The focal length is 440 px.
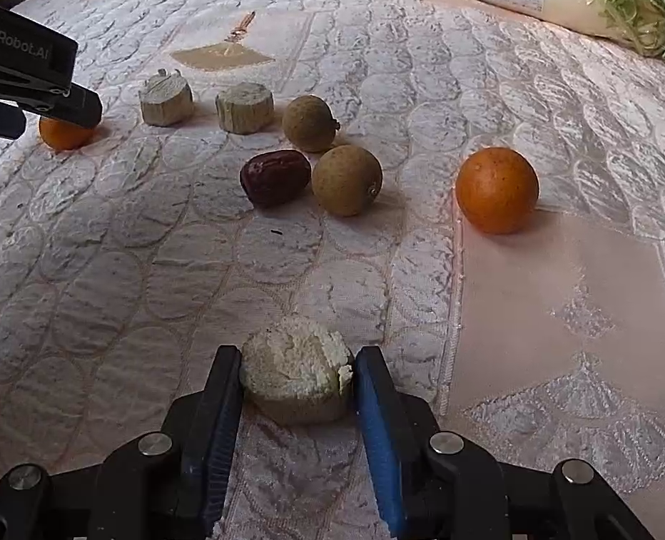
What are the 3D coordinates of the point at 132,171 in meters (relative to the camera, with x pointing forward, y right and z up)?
(0.187, -0.093, 0.046)

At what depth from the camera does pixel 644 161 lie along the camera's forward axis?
0.201m

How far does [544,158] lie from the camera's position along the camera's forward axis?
0.197 metres

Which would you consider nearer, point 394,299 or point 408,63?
point 394,299

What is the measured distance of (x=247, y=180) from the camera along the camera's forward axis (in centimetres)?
16.7

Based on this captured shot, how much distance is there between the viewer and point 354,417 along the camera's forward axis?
122 millimetres

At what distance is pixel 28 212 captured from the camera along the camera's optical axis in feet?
0.559

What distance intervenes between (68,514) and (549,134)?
0.822 ft

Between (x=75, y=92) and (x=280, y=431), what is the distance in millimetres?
162

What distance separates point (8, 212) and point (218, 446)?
17.2cm

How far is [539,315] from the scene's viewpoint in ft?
0.470

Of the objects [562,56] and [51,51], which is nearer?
[51,51]

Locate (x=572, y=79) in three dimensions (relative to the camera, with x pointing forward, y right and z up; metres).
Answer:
(0.253, 0.171, 0.129)

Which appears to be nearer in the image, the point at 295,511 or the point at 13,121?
the point at 295,511

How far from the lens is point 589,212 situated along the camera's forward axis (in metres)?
0.174

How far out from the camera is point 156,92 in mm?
199

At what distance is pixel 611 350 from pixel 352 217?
0.112 meters
